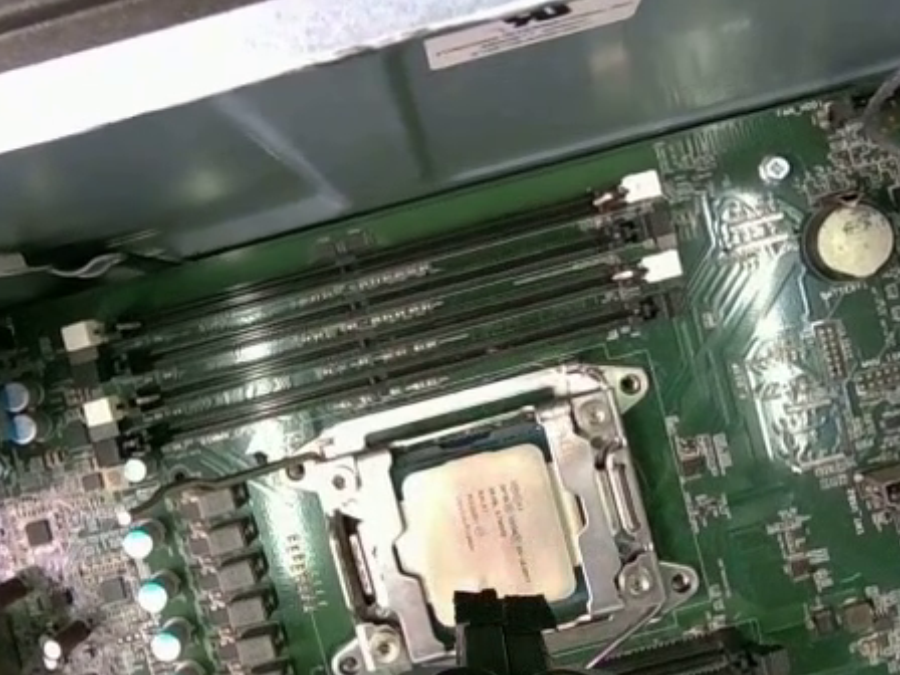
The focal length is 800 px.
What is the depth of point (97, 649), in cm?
22.1
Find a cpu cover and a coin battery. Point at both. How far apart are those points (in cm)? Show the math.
Cpu cover: pixel (619, 491), depth ≈ 21.0 cm
Coin battery: pixel (850, 238), depth ≈ 20.8 cm
Difference across the image ≈ 9.0 cm
Depth difference = 21.0 - 20.8 = 0.2 cm
Distance = √(difference across the image² + depth difference²) = √(9.0² + 0.2²) = 9.0 cm
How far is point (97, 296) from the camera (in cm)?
21.8
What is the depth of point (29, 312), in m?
0.219
